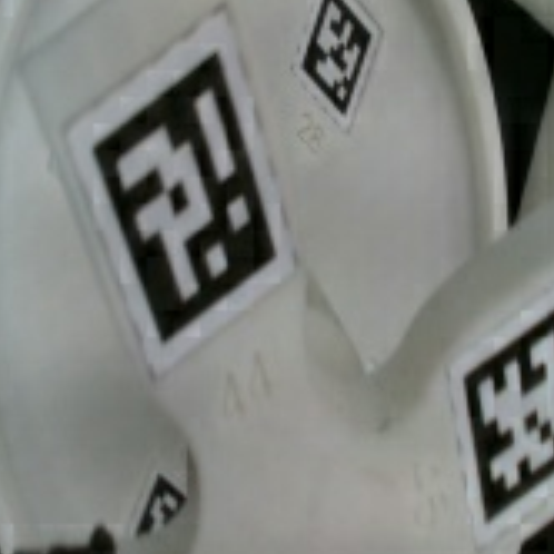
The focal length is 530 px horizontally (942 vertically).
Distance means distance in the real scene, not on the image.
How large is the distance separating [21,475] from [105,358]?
3.8 centimetres

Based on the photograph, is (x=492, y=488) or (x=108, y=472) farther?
(x=108, y=472)

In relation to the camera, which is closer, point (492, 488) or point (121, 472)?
point (492, 488)

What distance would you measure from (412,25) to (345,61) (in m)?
0.028

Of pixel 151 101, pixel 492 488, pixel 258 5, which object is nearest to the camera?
pixel 151 101

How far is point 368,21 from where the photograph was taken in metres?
0.206

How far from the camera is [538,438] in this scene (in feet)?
0.319

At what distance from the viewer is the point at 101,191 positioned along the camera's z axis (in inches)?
3.07

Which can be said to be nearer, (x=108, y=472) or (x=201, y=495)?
(x=201, y=495)

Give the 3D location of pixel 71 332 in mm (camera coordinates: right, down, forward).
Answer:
(-77, 12, 205)

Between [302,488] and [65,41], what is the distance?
0.177ft

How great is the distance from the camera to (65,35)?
0.075 metres

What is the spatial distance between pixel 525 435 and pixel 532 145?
0.149 meters

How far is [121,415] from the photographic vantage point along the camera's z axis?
0.211 m

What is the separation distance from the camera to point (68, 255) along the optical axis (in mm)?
202

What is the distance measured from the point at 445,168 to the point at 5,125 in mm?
166

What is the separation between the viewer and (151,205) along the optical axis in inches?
3.11

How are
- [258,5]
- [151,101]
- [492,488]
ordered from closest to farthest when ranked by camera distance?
[151,101] < [492,488] < [258,5]

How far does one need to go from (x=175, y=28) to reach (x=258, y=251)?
0.072 ft

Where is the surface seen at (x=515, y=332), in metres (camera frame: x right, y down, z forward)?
(0.043, 0.006, 0.092)

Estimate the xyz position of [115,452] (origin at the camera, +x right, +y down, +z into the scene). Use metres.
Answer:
(-0.064, 0.039, 0.212)

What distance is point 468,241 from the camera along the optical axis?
21.9 centimetres

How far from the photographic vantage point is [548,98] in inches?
8.67
